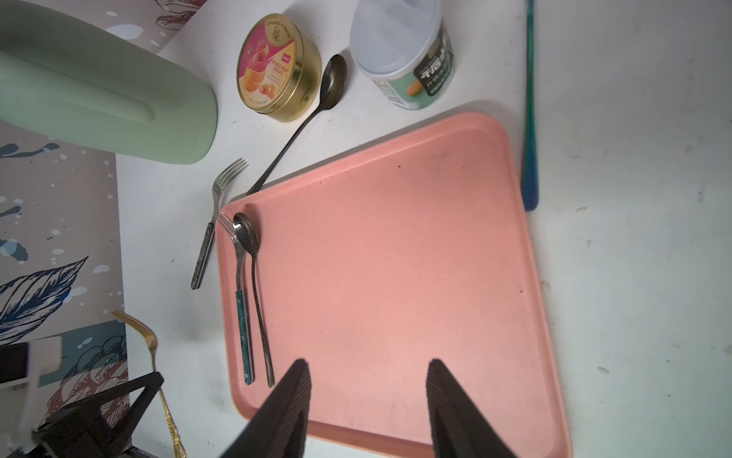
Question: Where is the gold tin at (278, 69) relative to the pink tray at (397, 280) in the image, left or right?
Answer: Left

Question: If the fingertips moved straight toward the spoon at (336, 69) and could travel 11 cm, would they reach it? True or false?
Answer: False

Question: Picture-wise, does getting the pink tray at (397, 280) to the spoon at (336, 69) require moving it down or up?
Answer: Up

